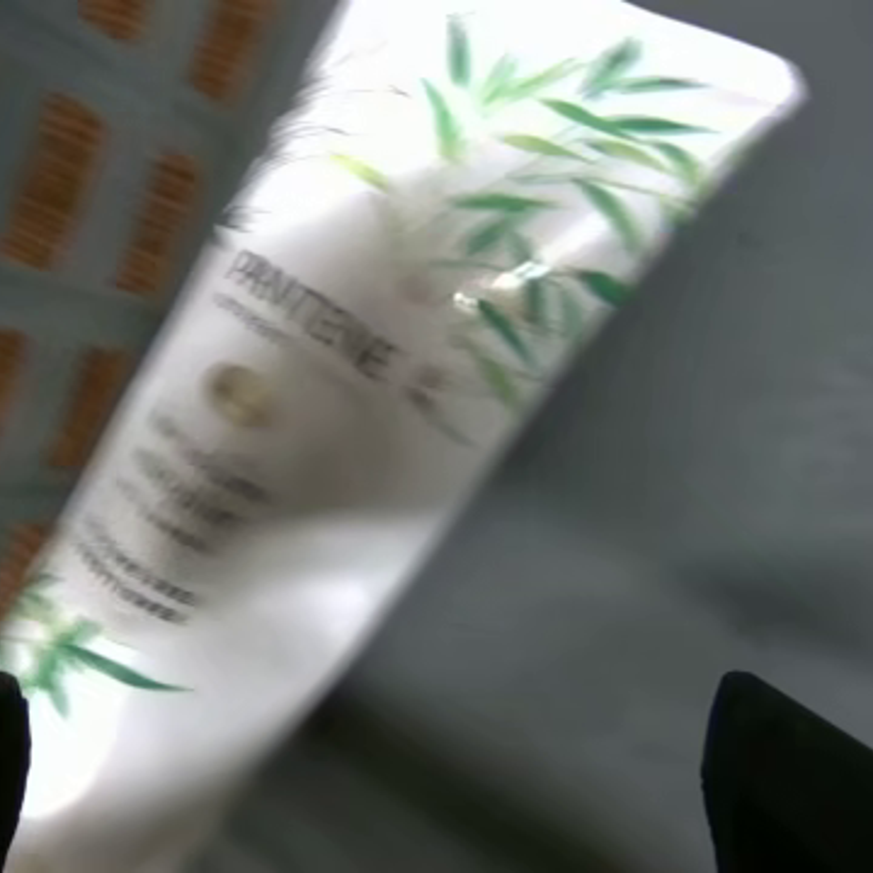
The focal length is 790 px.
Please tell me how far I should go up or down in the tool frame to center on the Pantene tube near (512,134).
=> up by 6.1 centimeters
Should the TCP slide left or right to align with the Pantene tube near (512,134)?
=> right
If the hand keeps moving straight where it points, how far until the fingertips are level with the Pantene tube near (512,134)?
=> about 5.5 centimeters
